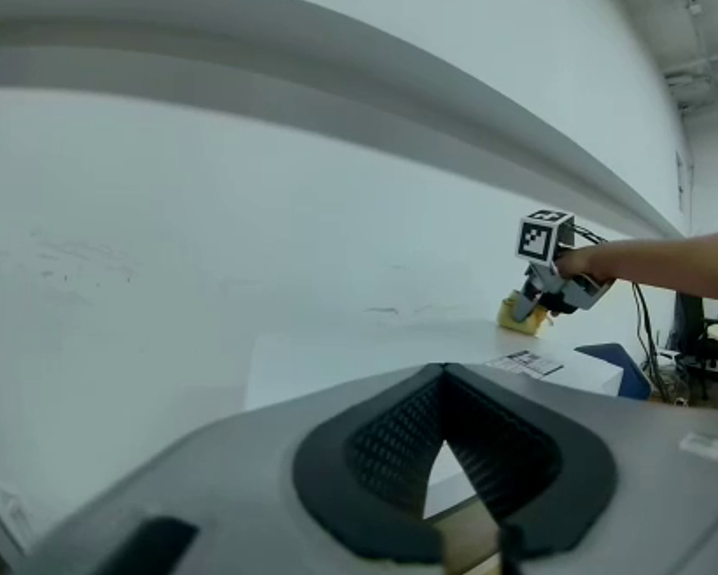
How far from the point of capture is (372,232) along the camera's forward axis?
21.75 inches

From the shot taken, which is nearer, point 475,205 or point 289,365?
point 289,365

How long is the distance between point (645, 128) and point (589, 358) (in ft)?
4.870

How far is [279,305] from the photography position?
0.528 meters

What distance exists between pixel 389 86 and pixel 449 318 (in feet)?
1.896

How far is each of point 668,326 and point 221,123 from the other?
137.33 inches

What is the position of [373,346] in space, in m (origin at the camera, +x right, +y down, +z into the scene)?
(0.020, 0.084, 0.386)

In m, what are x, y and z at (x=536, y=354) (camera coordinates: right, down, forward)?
(0.250, 0.109, 0.329)

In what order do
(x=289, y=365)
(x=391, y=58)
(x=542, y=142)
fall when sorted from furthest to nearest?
(x=542, y=142)
(x=391, y=58)
(x=289, y=365)

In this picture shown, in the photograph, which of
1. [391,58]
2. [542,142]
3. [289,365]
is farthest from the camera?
[542,142]

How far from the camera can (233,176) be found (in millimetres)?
459

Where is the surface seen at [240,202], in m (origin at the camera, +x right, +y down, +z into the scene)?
(-0.222, -0.147, 0.473)

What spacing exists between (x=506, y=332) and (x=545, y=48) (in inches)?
30.33

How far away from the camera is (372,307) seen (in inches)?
22.97

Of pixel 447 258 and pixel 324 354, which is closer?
pixel 324 354

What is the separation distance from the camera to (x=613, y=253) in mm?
243

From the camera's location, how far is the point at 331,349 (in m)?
0.368

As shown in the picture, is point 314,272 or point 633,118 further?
point 633,118

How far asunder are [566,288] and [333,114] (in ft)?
1.759

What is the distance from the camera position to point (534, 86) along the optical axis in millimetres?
425

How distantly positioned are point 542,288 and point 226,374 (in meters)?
0.588

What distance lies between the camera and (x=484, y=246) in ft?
2.118

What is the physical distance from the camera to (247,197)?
47.4 cm
